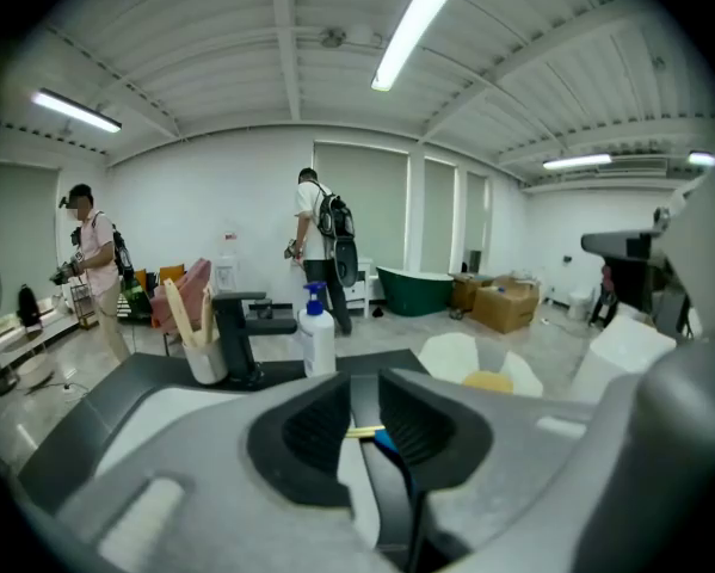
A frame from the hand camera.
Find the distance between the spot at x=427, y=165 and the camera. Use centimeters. 257.7 cm.
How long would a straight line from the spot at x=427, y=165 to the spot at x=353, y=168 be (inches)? 50.7 in.
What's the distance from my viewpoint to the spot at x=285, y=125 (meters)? 1.941 m.
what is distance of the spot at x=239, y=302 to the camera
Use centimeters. 28.3 cm.
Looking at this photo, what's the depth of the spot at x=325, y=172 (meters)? 2.315 m.
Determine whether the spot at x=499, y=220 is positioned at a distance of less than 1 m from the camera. No.
